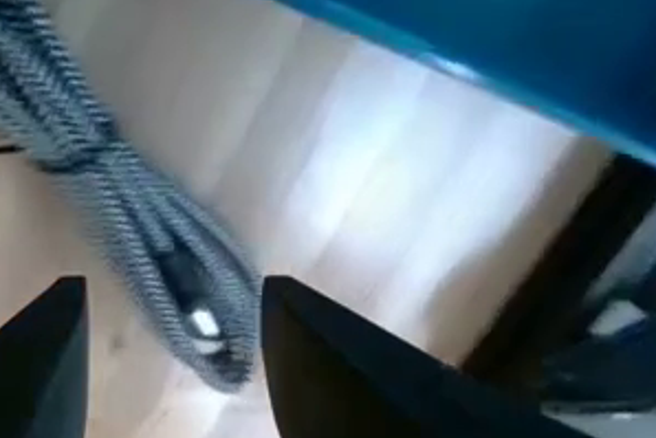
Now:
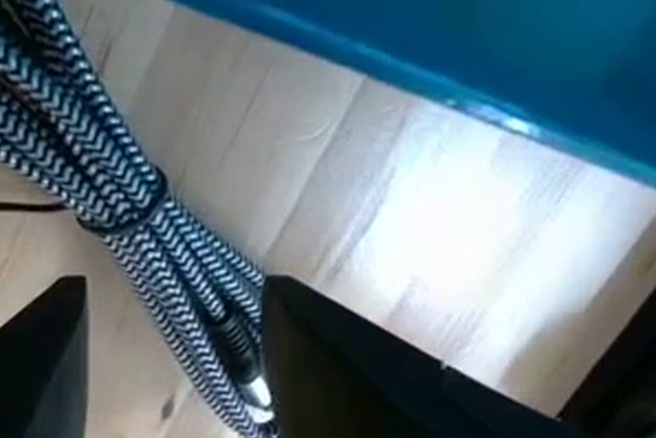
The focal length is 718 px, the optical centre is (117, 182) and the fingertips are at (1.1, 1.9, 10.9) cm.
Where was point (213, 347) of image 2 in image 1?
[163, 285]
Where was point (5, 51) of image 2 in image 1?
out of view
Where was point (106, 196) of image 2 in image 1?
[59, 138]
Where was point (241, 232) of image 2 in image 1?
[186, 168]
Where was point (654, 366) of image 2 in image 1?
[562, 294]
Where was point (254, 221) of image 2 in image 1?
[199, 158]
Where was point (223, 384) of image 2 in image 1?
[173, 320]
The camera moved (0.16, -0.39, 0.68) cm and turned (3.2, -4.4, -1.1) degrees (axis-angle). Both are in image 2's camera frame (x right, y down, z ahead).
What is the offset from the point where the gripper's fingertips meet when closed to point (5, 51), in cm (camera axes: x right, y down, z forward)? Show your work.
In image 1: out of view, so can't triangulate
Estimated depth ≈ 10.1 cm
Right of the camera = (x - centre x) · depth / focal length = (5 - 117) · 10.1 / 718 = -1.6 cm
Down from the camera = (y - centre y) · depth / focal length = (51 - 182) · 10.1 / 718 = -1.8 cm
Offset = (right, down, depth) - fingertips = (-1.6, -1.8, 10.1) - (1.1, 1.9, 10.9) = (-2.7, -3.7, -0.8) cm
Between the fingers? no
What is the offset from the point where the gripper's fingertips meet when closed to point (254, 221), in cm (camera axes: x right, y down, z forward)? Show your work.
In image 1: (199, 158)
Lens distortion: small
Corrected for the turn = (199, 158) rotated by (-3.2, 4.4, 1.1) degrees = (256, 200)
Disparity in y = 200 - 221 = -21 px
Pixels from centre = 200 - 182 = 18 px
Depth = (focal length · move down - pixels from centre · move ahead) / disparity = (718 · (-0.39) - 18 · 0.68) / (-21) = (-280.02 - 12.24) / (-21) = -292.26 / (-21) = 13.9 cm
Right of the camera = (x - centre x) · depth / focal length = (254 - 117) · 13.9 / 718 = 2.7 cm
Down from the camera = (y - centre y) · depth / focal length = (221 - 182) · 13.9 / 718 = 0.8 cm
Offset = (right, down, depth) - fingertips = (2.7, 0.8, 13.9) - (1.1, 1.9, 10.9) = (1.6, -1.1, 3.0) cm
Between the fingers? no
